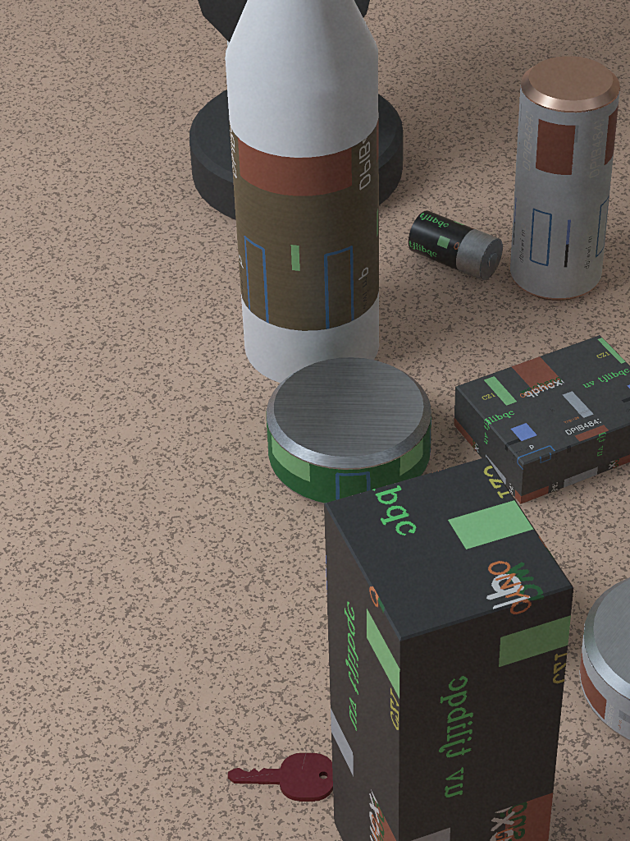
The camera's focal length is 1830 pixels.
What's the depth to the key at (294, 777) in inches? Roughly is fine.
32
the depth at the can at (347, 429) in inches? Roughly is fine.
36
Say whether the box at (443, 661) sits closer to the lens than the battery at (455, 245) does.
yes
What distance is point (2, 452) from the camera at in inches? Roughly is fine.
38
